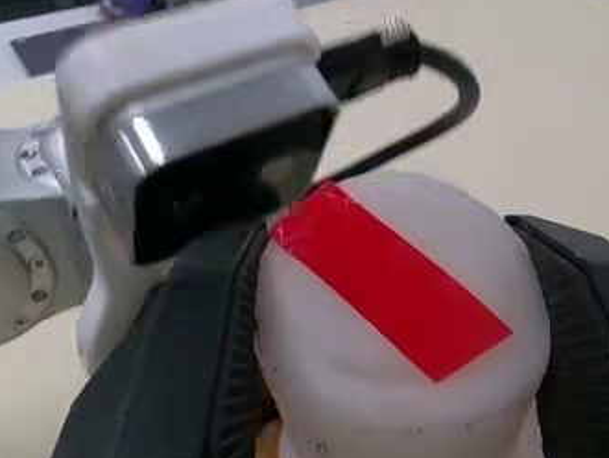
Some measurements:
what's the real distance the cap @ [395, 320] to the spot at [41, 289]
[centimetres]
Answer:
17.1 cm
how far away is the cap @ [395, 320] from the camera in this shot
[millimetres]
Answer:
80 mm
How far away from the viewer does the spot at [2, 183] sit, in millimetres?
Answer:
213 mm
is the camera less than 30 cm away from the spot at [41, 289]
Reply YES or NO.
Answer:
YES
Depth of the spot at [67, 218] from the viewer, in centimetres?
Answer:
21.5 cm
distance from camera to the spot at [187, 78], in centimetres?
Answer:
12.7 cm
